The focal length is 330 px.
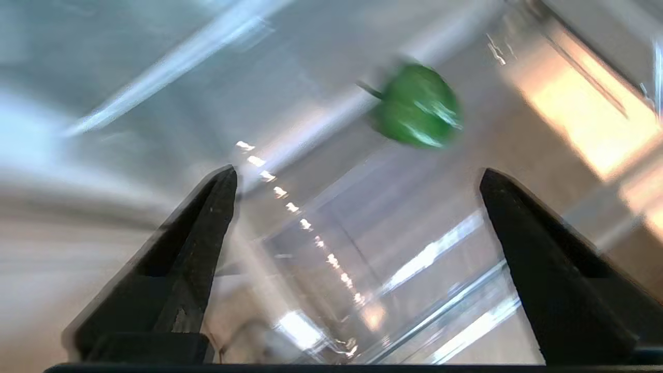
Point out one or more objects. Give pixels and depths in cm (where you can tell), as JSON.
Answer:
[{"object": "fridge drawer", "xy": [321, 233], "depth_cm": 40.0}, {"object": "green bell pepper", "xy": [417, 106]}]

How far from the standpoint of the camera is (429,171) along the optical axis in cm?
40.7

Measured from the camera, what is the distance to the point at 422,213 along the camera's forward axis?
15.80 inches

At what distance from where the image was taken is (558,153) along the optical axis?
397mm

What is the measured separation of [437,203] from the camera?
40.2 centimetres

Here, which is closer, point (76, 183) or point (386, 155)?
point (76, 183)

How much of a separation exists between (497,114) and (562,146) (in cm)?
8.5

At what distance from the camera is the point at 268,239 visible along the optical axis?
0.393 m

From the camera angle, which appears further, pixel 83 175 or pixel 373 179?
pixel 373 179

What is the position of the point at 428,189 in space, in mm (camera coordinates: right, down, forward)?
(115, 3, 404)

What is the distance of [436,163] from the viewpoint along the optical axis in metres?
0.408

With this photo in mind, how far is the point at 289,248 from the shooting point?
396 mm

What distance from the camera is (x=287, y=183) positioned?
1.341 ft

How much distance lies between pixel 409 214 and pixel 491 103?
0.171 m

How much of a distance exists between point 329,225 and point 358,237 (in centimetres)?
3.8

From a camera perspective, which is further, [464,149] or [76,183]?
[464,149]

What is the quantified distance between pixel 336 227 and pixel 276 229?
0.072 m

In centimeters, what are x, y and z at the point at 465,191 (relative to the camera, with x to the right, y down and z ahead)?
(15.9, 0.6, 40.1)
